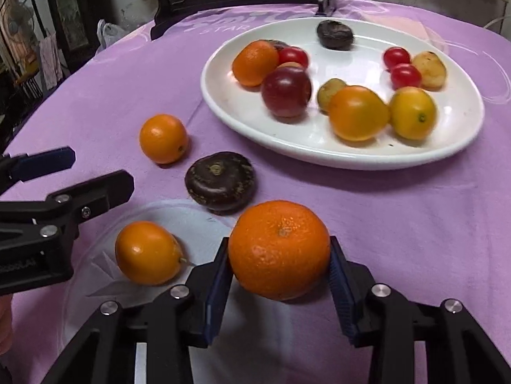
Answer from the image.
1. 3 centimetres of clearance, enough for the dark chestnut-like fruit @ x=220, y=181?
no
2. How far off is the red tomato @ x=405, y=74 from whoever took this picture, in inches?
7.5
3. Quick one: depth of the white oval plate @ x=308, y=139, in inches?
6.8
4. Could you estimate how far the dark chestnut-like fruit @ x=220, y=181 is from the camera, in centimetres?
13.8
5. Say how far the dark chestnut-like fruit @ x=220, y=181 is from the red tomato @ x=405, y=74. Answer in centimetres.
18.1
